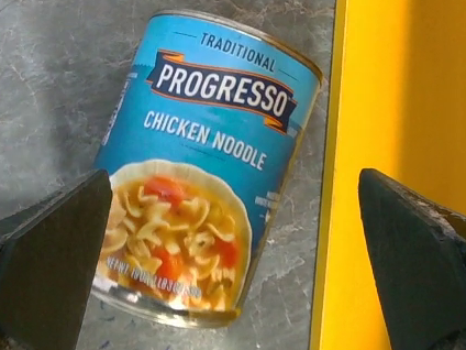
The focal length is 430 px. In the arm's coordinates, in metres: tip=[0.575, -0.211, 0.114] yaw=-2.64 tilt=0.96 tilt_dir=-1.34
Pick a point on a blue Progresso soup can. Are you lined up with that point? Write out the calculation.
Blue Progresso soup can: pixel (203, 137)
Spot straight below the gripper: (222, 172)
Error right in the image ≈ -0.006 m
Error up in the image ≈ 0.014 m
Image right, in the arm's axes = (cos(yaw), sin(yaw)) = (cos(-2.64), sin(-2.64)) = (-0.877, -0.481)
Image up, in the arm's axes = (-sin(yaw), cos(yaw)) = (0.481, -0.877)
Move = error right · image right + error up · image up = -0.006 · (-0.877, -0.481) + 0.014 · (0.481, -0.877) = (0.012, -0.009) m
New position = tip + move = (0.575, -0.211) + (0.012, -0.009) = (0.587, -0.220) m
Distance to move = √(0.012² + (-0.009)²) = 0.015 m
Lined up (within 0.02 m)? 0.015 < 0.02, so yes
